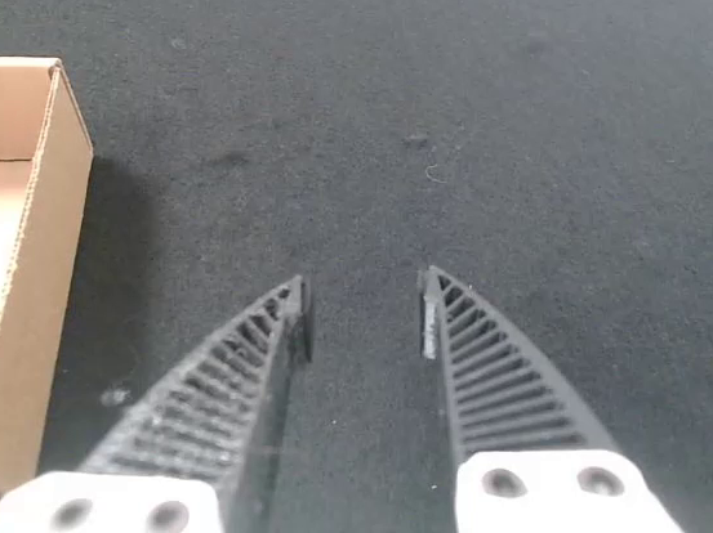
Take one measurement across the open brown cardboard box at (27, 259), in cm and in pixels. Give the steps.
Real size: about 14.1 cm
Opposite edges: (27, 58), (27, 479)
Size in the image = 479 - 58 = 421 px
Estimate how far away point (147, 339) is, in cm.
20.6
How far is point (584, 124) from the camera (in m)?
0.291
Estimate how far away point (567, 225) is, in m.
0.253
